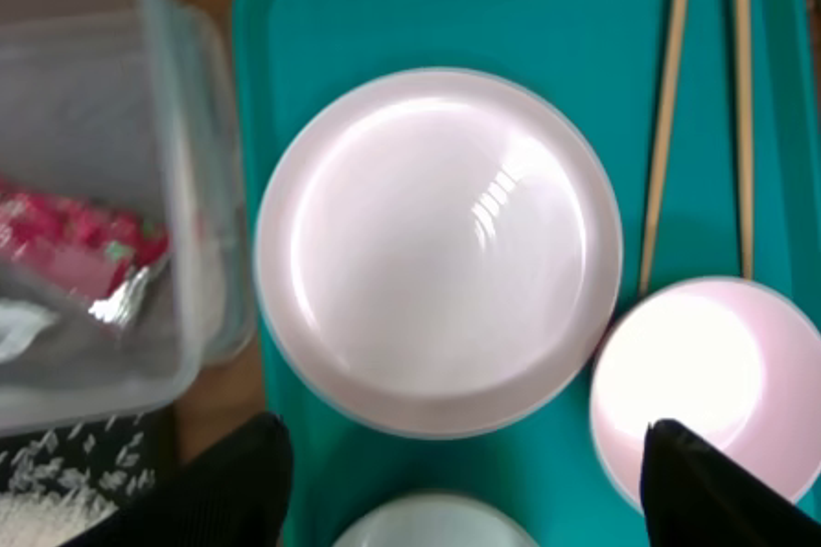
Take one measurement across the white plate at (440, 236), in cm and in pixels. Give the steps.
Physical size ≈ 18.9 cm
Edge pixels: (355, 417), (520, 88)
Size in pixels = √((520 − 355)² + (417 − 88)²) = 368 px
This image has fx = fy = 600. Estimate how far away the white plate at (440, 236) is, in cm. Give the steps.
Depth = focal length × physical size / size in pixels = 600 × 18.9 / 368 = 30.8 cm
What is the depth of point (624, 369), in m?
0.310
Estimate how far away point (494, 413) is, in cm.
31.5
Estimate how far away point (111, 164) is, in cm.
32.5
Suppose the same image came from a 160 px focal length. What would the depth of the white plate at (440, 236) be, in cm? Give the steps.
Depth = focal length × physical size / size in pixels = 160 × 18.9 / 368 = 8.2 cm
